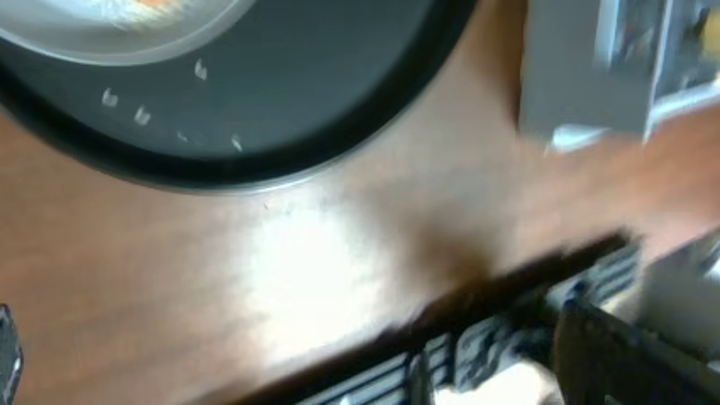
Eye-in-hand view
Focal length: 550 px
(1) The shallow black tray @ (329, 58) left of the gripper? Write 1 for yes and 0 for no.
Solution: 0
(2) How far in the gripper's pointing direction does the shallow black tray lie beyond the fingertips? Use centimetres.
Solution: Approximately 27.7 centimeters
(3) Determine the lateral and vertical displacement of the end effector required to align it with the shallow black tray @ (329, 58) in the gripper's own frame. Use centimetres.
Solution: 2.5 centimeters to the right, then 4.0 centimeters down
